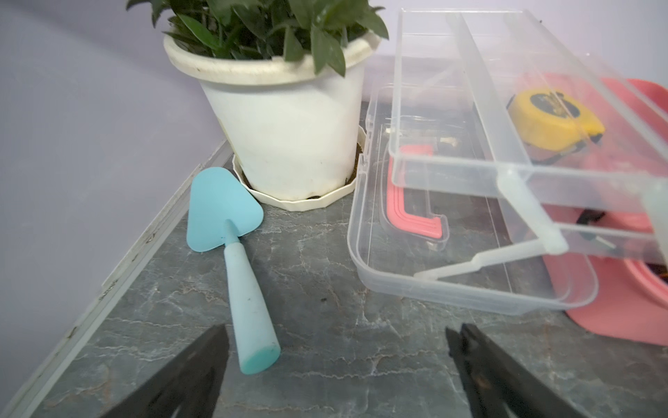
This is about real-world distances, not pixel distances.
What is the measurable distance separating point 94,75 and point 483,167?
332 mm

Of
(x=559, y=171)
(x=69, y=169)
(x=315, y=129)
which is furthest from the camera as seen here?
(x=69, y=169)

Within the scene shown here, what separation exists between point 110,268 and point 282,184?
0.218 metres

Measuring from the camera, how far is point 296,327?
0.186m

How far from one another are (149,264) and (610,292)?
36.2 centimetres

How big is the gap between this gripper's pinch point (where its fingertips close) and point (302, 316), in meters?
0.105

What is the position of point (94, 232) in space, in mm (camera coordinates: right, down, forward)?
(-249, 25, 240)

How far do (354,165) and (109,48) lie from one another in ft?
0.880

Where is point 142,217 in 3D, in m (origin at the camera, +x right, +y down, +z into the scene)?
(-0.238, 0.014, 0.286)

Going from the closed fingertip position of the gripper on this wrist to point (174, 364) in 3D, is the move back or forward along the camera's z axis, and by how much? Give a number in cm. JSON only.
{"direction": "back", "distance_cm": 2.4}

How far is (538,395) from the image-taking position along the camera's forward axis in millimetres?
61

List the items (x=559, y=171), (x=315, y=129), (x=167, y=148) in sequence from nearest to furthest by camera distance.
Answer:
(x=559, y=171), (x=315, y=129), (x=167, y=148)

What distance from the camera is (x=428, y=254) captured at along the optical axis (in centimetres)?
22.2

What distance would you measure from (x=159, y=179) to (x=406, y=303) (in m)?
0.323

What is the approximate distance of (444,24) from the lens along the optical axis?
0.780 ft

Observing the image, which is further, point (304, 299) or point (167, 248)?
point (167, 248)

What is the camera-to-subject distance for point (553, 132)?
174 millimetres

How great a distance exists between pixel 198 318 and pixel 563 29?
51.3 cm

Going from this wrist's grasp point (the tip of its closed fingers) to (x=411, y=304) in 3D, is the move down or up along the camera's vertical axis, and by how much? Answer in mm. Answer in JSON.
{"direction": "down", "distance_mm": 26}

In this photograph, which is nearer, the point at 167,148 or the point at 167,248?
the point at 167,248

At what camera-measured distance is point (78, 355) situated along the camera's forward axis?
17.8cm

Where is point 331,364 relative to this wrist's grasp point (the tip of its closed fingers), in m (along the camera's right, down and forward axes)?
(-0.004, 0.058, 0.075)

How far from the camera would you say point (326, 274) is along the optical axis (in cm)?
21.2

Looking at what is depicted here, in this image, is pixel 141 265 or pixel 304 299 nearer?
pixel 304 299

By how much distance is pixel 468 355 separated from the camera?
0.286ft

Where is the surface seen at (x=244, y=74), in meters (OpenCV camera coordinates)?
(-0.054, -0.072, 0.136)

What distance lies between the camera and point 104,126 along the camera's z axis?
0.234m
